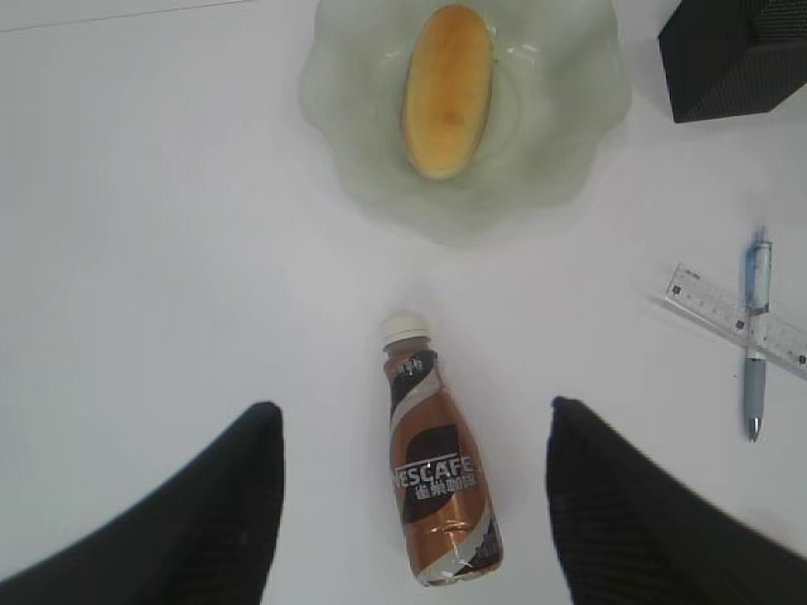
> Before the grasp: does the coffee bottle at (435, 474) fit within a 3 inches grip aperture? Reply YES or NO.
YES
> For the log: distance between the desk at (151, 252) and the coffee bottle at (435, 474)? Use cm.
~25.9 centimetres
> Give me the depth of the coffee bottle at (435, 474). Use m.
~0.372 metres
